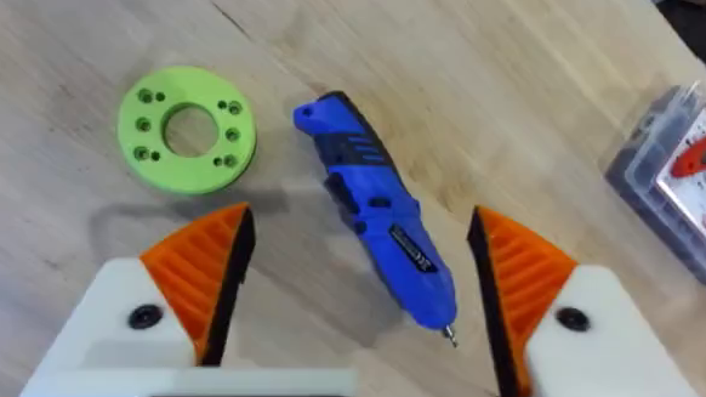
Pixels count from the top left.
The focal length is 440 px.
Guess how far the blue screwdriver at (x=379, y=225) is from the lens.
about 12.6 in
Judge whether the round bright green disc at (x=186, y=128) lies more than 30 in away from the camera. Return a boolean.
false
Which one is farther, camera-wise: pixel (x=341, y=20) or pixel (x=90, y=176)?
pixel (x=341, y=20)
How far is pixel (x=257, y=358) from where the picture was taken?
about 13.2 in
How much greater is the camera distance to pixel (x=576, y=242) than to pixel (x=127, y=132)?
about 5.3 in
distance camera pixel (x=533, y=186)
about 16.2 in
